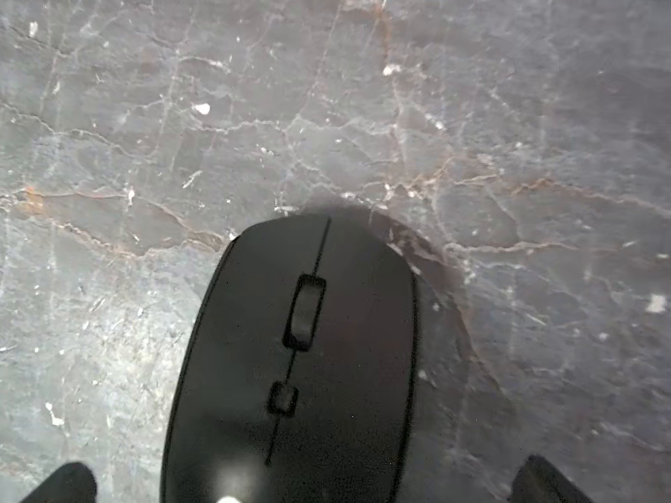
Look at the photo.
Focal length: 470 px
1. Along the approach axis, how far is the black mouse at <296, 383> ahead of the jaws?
~23mm.
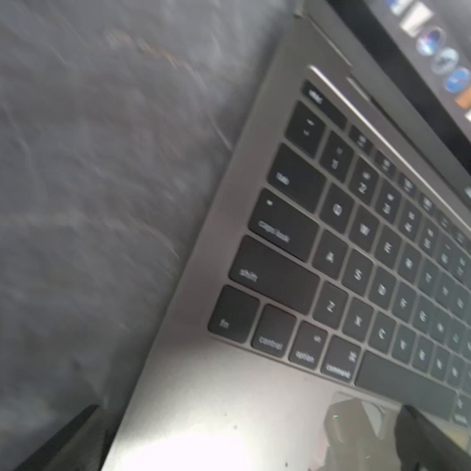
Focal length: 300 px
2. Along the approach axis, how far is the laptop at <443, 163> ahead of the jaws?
~107mm.
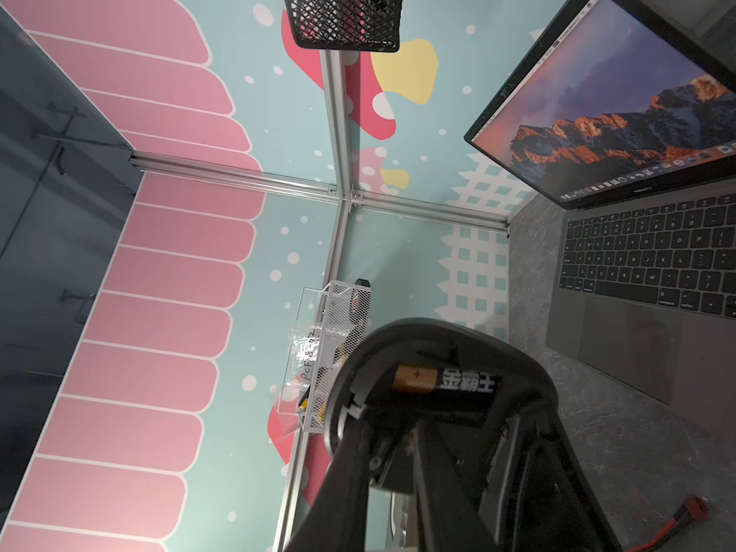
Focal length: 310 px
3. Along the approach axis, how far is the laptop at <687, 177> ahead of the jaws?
~261mm.
